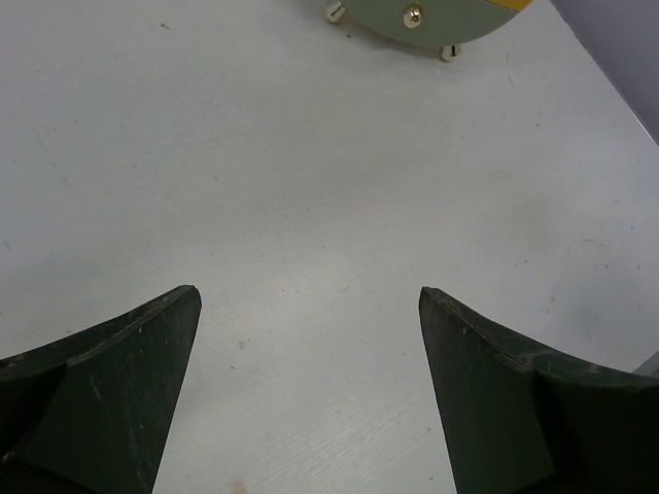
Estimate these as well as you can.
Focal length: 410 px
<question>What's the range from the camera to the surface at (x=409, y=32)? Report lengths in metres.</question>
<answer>Approximately 0.450 metres.</answer>
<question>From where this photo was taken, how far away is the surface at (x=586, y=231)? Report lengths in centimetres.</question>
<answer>Approximately 48.0 centimetres.</answer>
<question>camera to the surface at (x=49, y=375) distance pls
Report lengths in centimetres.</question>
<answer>Approximately 7.1 centimetres.</answer>
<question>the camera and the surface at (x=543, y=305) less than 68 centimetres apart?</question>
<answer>Yes.</answer>
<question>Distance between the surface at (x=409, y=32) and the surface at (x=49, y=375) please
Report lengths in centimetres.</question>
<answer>Approximately 48.6 centimetres.</answer>
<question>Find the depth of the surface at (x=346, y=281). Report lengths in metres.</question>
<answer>Approximately 0.370 metres.</answer>
